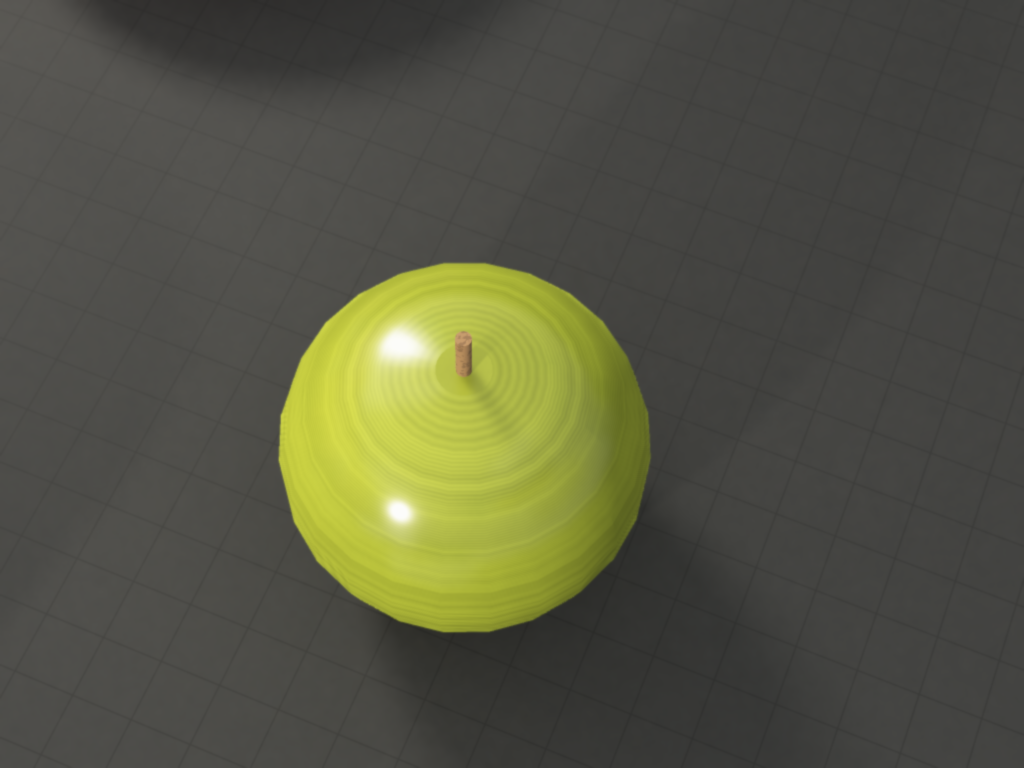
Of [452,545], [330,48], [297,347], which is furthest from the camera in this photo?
[330,48]

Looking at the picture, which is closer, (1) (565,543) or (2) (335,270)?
(1) (565,543)

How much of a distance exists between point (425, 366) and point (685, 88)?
11.9 cm

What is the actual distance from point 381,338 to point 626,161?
0.098 metres

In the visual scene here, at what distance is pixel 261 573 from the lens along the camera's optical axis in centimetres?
32.4

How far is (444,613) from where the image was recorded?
0.288m

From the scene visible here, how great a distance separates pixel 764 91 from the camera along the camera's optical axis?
372 mm

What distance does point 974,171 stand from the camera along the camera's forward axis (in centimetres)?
36.4

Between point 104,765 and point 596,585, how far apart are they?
0.090 meters

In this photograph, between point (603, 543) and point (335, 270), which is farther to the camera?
point (335, 270)

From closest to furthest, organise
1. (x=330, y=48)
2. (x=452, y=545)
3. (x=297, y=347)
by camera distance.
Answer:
1. (x=452, y=545)
2. (x=297, y=347)
3. (x=330, y=48)

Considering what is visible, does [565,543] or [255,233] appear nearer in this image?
[565,543]

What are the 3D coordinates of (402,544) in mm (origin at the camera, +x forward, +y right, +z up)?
(279, -17, -24)

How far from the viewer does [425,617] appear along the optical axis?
0.292 metres

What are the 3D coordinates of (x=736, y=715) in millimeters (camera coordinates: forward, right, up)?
(314, 38, -57)

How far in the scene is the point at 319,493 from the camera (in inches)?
11.23

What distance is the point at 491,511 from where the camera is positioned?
0.907 feet

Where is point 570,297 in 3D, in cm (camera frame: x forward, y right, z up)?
(30.1, 1.0, 1.4)

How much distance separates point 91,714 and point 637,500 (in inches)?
3.96

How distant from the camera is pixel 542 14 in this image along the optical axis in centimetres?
38.0

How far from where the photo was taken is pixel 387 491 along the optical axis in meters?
0.278

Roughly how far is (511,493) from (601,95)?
122mm
